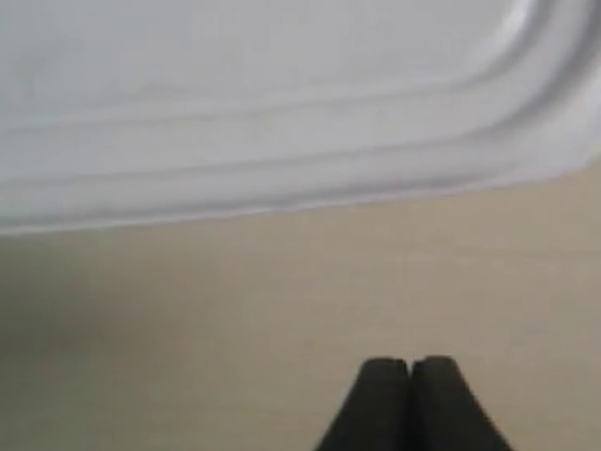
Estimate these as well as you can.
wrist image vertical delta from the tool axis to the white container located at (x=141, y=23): 46 mm up
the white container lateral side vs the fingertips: Left
